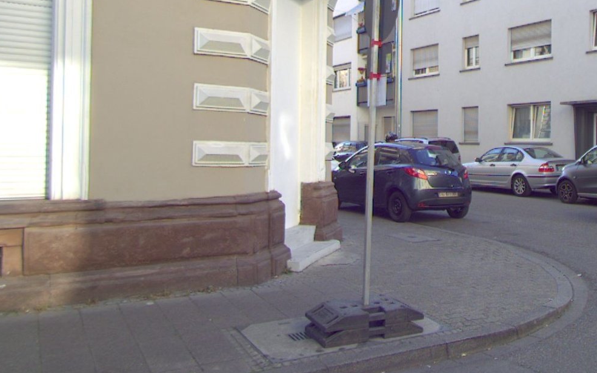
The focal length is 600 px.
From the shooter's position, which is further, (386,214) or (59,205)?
(386,214)

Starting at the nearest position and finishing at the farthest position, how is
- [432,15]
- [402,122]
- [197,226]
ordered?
[197,226] < [432,15] < [402,122]

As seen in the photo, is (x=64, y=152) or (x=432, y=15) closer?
(x=64, y=152)

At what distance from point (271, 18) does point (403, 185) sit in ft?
15.1

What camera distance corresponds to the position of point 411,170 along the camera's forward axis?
10.9m

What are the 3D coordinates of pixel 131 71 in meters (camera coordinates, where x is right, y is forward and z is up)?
(-1.54, 5.88, 1.05)

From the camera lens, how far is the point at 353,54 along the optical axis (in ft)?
105

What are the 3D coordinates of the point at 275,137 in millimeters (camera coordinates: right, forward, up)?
(-273, 7720, 598)

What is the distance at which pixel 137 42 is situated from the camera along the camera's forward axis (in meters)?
5.86

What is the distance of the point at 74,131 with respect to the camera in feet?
18.9

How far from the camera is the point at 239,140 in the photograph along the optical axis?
6.32 meters

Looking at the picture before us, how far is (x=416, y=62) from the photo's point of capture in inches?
1056

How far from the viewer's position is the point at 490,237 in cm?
897

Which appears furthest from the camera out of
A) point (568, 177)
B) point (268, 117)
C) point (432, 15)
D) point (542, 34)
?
point (432, 15)

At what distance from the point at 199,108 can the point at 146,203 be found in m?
1.01

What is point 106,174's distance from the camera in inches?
231

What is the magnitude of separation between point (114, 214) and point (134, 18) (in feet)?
5.79

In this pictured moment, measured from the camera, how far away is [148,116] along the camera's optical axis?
5.99 meters

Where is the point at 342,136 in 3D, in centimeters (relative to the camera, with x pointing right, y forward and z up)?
(250, 3350, 270)

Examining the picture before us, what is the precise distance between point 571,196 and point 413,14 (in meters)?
14.1

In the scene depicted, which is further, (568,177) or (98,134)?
(568,177)

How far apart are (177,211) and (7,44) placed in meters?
2.06

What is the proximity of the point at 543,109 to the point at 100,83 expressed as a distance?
710 inches
